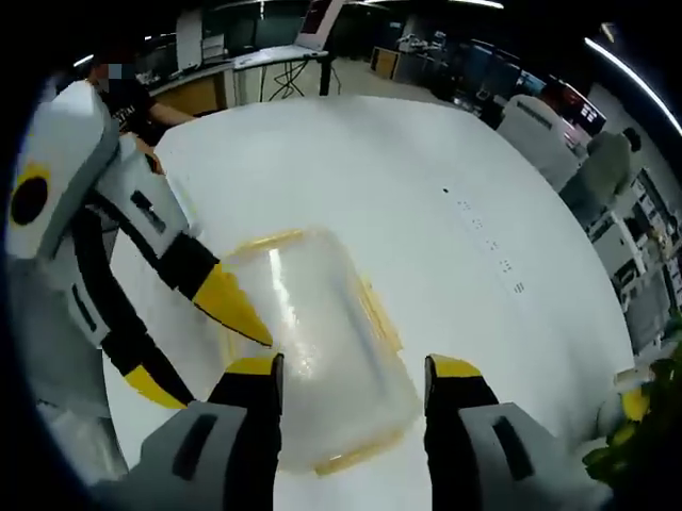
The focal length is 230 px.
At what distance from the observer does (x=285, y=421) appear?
0.16m

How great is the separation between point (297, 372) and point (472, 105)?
16.937 feet

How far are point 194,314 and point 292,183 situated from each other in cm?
22.9

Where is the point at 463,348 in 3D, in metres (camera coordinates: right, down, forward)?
(0.129, 0.103, 0.219)

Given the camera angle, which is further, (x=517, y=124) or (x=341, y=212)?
(x=517, y=124)

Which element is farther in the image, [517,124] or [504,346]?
[517,124]

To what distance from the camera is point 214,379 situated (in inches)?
6.62

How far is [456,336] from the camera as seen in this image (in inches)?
8.92

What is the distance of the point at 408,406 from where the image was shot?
18.2cm

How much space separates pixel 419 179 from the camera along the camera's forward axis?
0.37 metres

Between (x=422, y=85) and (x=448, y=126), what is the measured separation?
4580 mm

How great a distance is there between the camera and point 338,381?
0.622 ft

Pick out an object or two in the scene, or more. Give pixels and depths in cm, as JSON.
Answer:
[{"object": "white bench", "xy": [425, 160], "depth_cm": 41.6}, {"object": "lidded container", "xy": [315, 341], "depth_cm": 20.8}]

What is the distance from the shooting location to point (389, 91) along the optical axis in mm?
3018

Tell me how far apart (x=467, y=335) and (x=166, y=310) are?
353 millimetres

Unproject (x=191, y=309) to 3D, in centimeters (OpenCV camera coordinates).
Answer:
(-17.5, 5.6, 20.1)

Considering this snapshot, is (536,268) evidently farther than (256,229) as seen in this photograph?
Yes

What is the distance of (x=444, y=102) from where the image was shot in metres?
3.29
